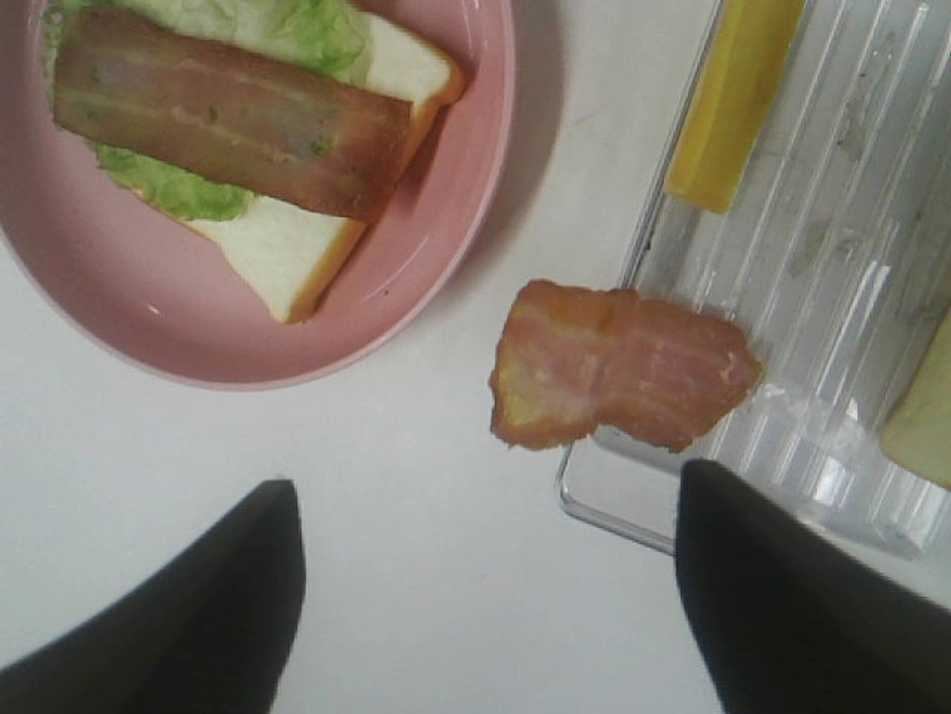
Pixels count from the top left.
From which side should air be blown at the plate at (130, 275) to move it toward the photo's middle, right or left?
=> left
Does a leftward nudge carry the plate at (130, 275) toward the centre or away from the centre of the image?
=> away from the centre
